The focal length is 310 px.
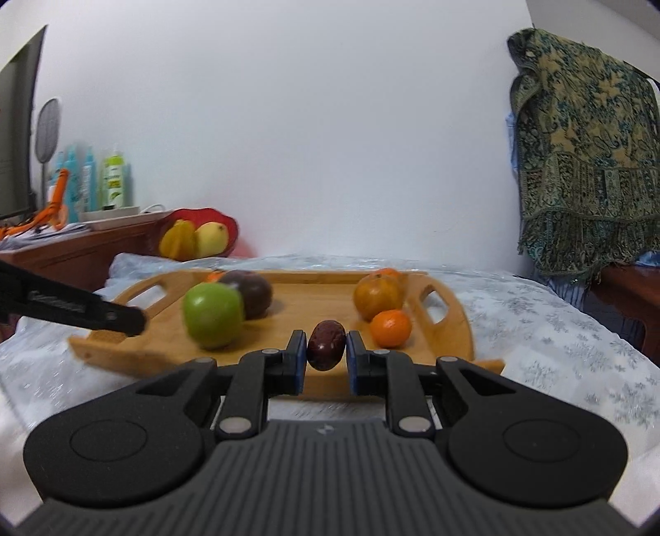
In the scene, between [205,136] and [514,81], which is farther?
[205,136]

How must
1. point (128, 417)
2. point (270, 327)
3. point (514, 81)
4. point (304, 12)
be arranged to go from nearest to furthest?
point (128, 417), point (270, 327), point (514, 81), point (304, 12)

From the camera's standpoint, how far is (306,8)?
0.62 meters

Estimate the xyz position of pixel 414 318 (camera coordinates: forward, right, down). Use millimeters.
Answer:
(314, 93, 59)

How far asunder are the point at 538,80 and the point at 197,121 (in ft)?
2.99

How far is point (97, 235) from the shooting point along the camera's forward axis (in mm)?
481

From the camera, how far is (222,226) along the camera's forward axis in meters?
0.61

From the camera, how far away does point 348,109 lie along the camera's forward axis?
0.68 m

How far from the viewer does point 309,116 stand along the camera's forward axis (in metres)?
0.70

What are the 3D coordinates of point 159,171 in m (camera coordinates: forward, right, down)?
(0.785, -0.499, -0.271)

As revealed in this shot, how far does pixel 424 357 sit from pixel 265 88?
0.74 meters

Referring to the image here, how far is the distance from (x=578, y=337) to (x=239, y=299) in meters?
0.37

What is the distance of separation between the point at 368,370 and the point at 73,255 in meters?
0.59

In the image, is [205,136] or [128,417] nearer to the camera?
[128,417]

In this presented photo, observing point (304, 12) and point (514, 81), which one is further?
point (304, 12)

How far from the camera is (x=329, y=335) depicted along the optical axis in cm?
13.6

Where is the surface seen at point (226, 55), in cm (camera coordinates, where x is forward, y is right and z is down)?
(68.2, -28.2, -58.0)

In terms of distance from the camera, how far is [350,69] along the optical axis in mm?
655

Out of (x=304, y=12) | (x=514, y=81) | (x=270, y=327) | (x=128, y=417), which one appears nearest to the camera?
(x=128, y=417)

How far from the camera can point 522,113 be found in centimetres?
57.7

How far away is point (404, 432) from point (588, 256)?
29.35 inches

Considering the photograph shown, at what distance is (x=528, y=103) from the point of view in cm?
56.0

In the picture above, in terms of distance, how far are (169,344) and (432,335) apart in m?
0.25
